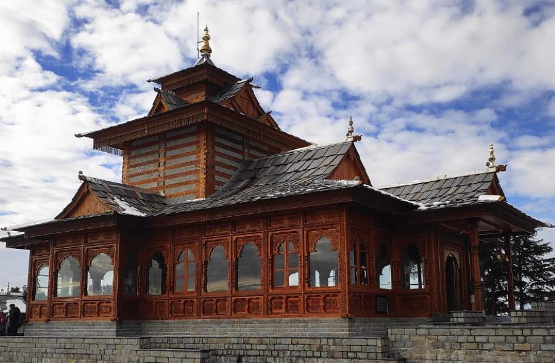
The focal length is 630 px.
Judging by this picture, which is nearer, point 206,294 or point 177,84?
point 206,294

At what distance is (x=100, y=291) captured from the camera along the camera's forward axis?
854 inches

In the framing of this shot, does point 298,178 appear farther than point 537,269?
No

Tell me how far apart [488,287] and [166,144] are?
1851 cm

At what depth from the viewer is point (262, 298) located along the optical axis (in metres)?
18.3

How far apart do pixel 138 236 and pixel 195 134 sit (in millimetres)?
4490

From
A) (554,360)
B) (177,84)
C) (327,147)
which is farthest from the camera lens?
(177,84)

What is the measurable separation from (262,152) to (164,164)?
159 inches

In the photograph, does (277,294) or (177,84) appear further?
(177,84)

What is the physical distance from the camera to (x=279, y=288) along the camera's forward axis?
18.0 meters

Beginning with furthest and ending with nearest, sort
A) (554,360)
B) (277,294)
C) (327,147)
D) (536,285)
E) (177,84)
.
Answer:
(536,285) > (177,84) > (327,147) > (277,294) > (554,360)

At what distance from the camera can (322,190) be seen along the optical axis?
16.8 m

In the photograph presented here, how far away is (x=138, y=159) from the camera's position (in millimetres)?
25031

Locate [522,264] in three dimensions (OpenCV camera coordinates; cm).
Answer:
(1272, 430, 3294)

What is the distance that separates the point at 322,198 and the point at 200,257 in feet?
16.6

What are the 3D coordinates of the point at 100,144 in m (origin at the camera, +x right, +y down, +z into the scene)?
(-7.18, -1.50, 25.72)

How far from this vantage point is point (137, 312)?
21.2 meters

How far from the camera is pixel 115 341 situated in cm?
1744

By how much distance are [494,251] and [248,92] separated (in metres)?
14.8

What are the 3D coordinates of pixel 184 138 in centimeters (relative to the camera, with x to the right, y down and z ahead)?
(-351, -163, 2392)

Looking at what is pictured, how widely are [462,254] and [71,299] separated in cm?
1326

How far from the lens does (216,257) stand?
21.7m

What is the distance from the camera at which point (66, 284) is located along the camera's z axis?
22.5 m
